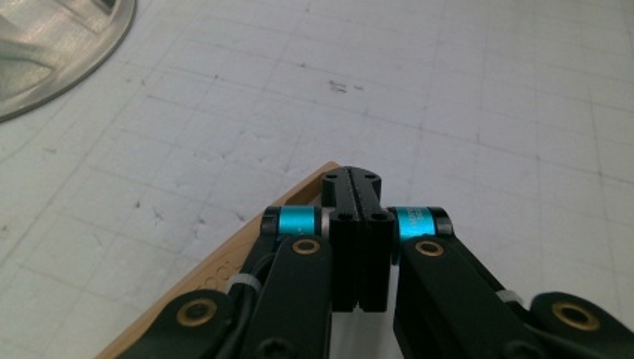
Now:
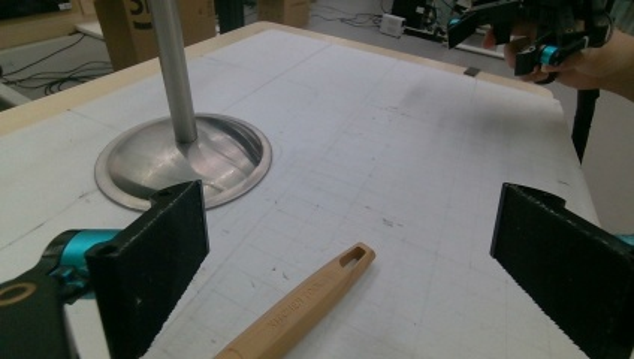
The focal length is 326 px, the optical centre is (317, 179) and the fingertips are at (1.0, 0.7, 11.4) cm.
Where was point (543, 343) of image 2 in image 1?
[602, 254]
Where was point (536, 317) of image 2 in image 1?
[587, 212]
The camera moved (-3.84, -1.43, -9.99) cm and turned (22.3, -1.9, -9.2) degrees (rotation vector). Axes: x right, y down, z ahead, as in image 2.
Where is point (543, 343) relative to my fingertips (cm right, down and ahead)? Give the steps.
In image 1: (602, 254)
Lens distortion: small
With the camera's turn undone = (602, 254) rotated by (-22.3, 1.9, 9.2) degrees = (661, 479)
Shift in y = 479 - 343 = 136 px
Pixels from centre = 479 - 179 = 300 px
Depth = (focal length × move down - pixels from centre × move ahead) / shift = (326 × (-1.43) - 300 × (-9.99)) / 136 = (-466.18 - (-2997)) / 136 = 2530.82 / 136 = 18.6 cm
Right of the camera ≈ 13.1 cm
Down from the camera ≈ 9.5 cm
From the fingertips = (right, down, depth) - fingertips = (13.1, 9.5, 18.6) - (1.0, 0.7, 11.4) = (12.1, 8.8, 7.2) cm
Between the fingers? no
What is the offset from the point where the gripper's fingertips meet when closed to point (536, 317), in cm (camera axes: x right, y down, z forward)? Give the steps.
In image 1: (587, 212)
Lens distortion: small
With the camera's turn undone = (587, 212) rotated by (-22.3, 1.9, 9.2) degrees = (630, 412)
Shift in y = 412 - 317 = 95 px
Pixels from centre = 412 - 179 = 233 px
Depth = (focal length × move down - pixels from centre × move ahead) / shift = (326 × (-1.43) - 233 × (-9.99)) / 95 = (-466.18 - (-2327.67)) / 95 = 1861.49 / 95 = 19.6 cm
Right of the camera ≈ 13.3 cm
Down from the camera ≈ 8.4 cm
From the fingertips = (right, down, depth) - fingertips = (13.3, 8.4, 19.6) - (1.0, 0.7, 11.4) = (12.3, 7.7, 8.2) cm
Between the fingers? no
